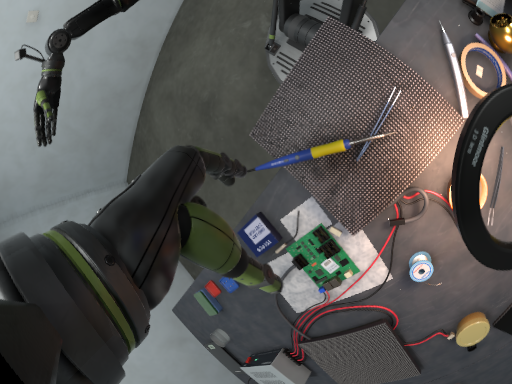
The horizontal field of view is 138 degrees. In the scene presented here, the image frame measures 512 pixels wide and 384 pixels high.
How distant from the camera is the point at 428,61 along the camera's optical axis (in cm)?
19.1

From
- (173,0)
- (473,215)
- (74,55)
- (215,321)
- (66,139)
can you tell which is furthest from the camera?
(66,139)

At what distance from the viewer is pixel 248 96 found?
1.206 m

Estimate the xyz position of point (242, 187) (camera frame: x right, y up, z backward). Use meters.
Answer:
(-0.090, 0.030, -1.417)

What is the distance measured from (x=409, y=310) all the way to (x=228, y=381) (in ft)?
6.850

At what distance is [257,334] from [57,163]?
91.77 inches

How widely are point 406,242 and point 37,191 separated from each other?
2.810 metres

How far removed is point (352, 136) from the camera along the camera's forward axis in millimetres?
273

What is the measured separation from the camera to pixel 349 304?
0.366 metres

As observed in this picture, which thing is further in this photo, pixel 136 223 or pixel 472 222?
pixel 472 222

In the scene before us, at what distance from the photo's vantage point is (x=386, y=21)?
2.148ft

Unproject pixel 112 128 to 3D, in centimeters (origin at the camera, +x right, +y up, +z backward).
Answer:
(-150.7, 66.7, -180.3)

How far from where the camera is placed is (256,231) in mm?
423

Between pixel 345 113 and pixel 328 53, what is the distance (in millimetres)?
97

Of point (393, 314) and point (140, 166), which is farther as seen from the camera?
point (140, 166)

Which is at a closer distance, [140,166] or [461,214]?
[461,214]

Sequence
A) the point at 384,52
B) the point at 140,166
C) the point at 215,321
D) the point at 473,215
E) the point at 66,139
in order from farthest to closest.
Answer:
the point at 140,166 > the point at 66,139 > the point at 215,321 > the point at 384,52 > the point at 473,215

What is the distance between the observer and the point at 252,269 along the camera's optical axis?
0.131m

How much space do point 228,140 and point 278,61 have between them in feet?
2.237

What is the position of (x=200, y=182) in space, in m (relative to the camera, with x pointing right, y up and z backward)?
(-0.033, 0.006, -0.123)

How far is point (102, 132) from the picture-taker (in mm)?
1730

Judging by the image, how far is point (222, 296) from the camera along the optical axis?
60.1cm

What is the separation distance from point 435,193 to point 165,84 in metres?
1.992
